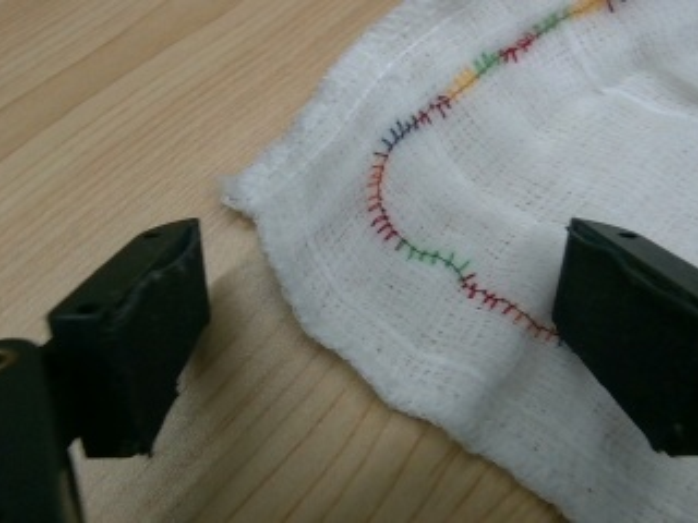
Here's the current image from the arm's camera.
### Quick one: depth of the cloth seen at (542, 140)? A rough figure will do.
12cm.

### Along the viewing direction, how far away is the spot at (241, 208)? A rough figure will do.
11cm.

### closest to cam between the spot at (666, 127) and the spot at (513, 397)?
The spot at (513, 397).

### As seen in the photo, which lies farther from the camera: the spot at (437, 391) or the spot at (149, 284)?
The spot at (437, 391).

### What's the depth to the spot at (568, 469)? A rough figure will do.
9cm.

### In this picture, how far from the camera is the spot at (585, 373)? A rough figure will do.
9cm.

### How far is the cloth seen at (542, 140) from the spot at (666, 127)? A rough figure will do.
3cm.

